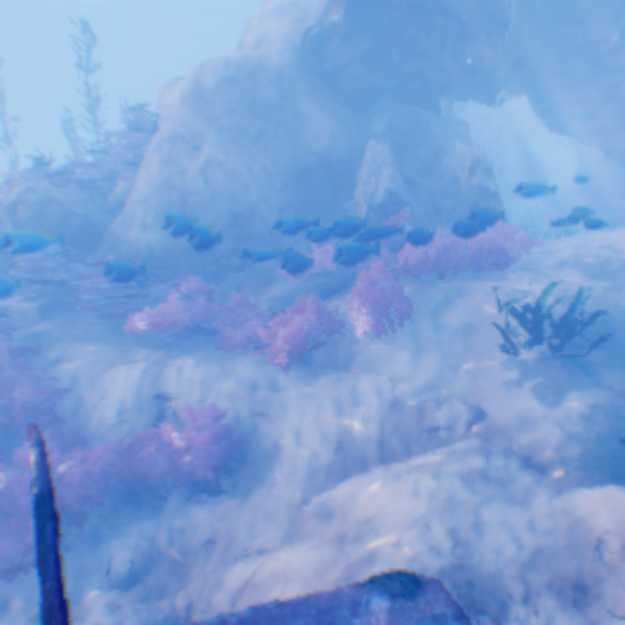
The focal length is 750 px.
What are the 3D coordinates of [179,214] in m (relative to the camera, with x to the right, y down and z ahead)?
(-1.98, -1.51, 12.37)

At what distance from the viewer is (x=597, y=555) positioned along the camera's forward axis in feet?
25.7

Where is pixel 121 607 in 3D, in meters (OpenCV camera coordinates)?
(-2.45, 3.94, 10.45)

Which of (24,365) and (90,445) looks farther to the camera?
(24,365)

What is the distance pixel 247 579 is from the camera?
347 inches

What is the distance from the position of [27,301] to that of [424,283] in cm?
755

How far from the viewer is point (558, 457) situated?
979cm

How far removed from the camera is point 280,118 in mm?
17551

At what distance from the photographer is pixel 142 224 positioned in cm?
1642

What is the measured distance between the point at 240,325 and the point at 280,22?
943cm

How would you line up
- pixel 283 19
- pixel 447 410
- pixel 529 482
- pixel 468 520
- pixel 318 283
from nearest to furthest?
pixel 468 520
pixel 529 482
pixel 447 410
pixel 318 283
pixel 283 19

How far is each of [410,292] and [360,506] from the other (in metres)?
5.27

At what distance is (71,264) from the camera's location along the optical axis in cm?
1579

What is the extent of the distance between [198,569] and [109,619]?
129 centimetres

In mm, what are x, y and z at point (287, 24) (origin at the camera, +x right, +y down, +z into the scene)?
(-464, -7152, 19292)

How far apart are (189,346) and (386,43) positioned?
9180 millimetres

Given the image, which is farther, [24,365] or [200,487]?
[24,365]

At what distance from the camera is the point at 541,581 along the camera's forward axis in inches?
304

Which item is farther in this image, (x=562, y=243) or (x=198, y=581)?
(x=562, y=243)

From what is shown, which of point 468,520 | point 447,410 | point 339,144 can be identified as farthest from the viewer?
point 339,144

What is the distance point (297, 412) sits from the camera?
39.7ft

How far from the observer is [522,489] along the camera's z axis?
30.1 feet

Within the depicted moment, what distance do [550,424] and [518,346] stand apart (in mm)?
1795
